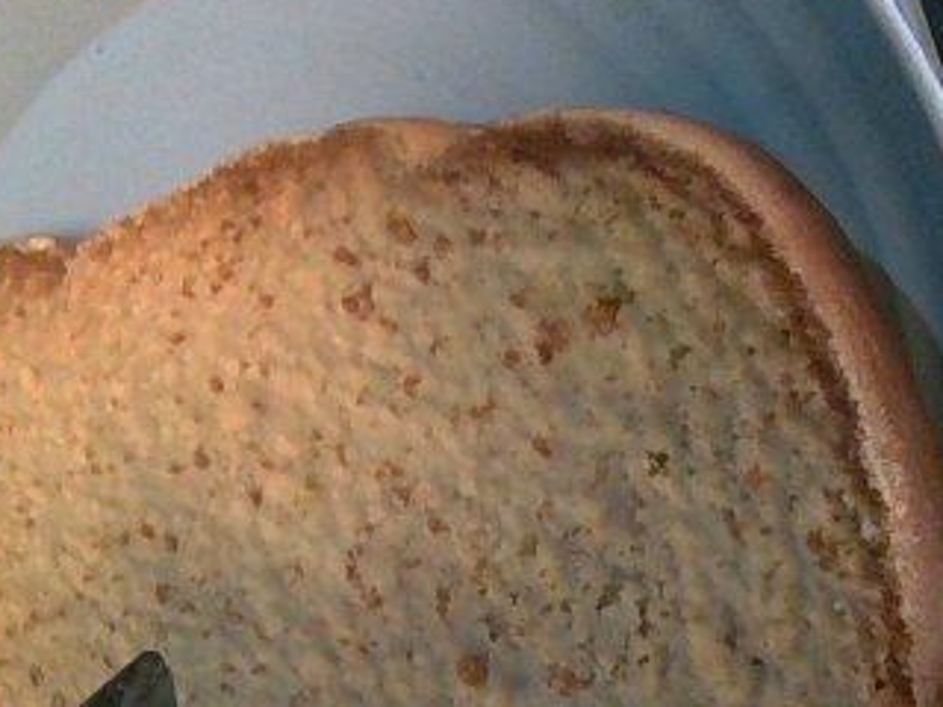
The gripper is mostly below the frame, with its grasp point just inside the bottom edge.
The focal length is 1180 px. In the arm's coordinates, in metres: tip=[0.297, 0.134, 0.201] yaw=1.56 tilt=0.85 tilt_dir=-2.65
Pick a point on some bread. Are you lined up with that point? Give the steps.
Bread: pixel (446, 602)
Where the gripper would land if lowered vertically: (622, 700)
Error right in the image: about -0.021 m
Error up in the image: about 0.010 m
Image right, in the arm's axes = (cos(yaw), sin(yaw)) = (cos(1.56), sin(1.56)) = (0.011, 1.000)
Image up, in the arm's axes = (-sin(yaw), cos(yaw)) = (-1.000, 0.011)
Move = error right * image right + error up * image up = -0.021 * (0.011, 1.000) + 0.010 * (-1.000, 0.011) = (-0.010, -0.021) m
Goal = tip + move = (0.297, 0.134) + (-0.010, -0.021) = (0.287, 0.113) m
Distance to move = sqrt((-0.010)^2 + (-0.021)^2) = 0.023 m
Lined up (within 0.02 m)? 0.023 >= 0.02, so no
